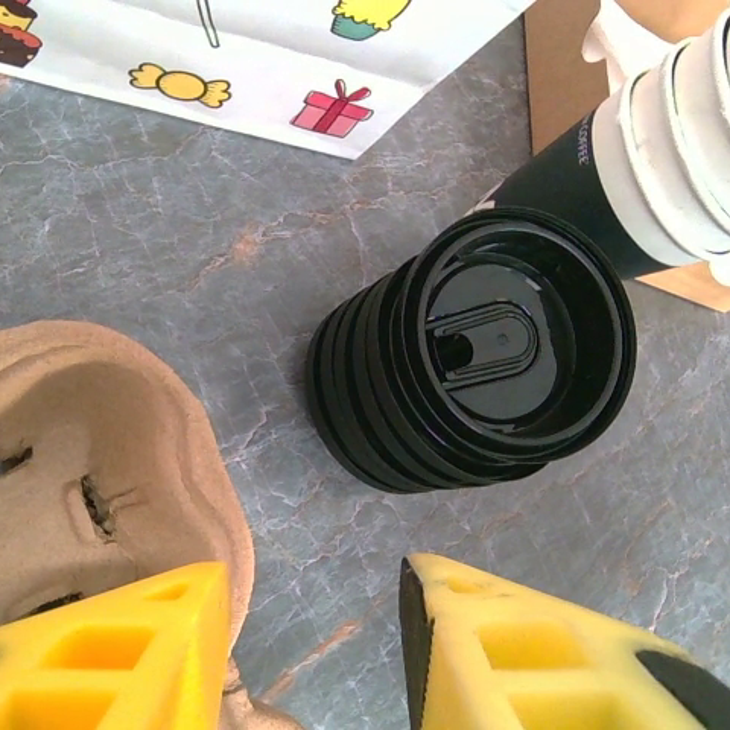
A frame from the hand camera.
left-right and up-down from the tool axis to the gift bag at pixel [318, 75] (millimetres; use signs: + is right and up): (+1, +73)
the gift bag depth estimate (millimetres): 239
